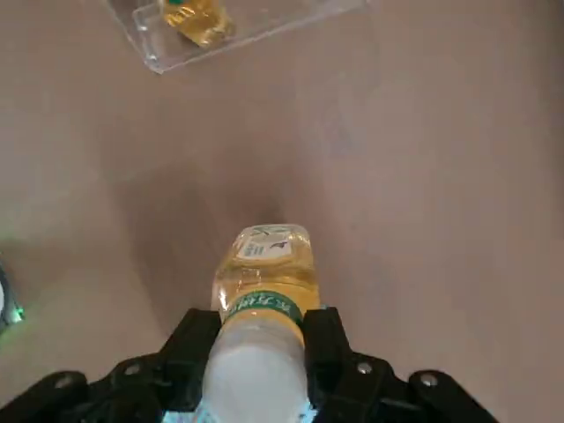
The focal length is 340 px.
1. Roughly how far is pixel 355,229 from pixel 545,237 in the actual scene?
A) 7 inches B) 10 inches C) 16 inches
B
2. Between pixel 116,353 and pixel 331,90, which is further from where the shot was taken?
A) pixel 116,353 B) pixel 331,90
A
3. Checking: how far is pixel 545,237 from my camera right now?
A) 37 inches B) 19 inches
B
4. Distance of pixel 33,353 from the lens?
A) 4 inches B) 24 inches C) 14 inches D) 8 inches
B
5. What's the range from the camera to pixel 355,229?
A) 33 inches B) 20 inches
B
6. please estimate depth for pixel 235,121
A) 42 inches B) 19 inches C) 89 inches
B
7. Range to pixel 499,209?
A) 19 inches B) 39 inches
A
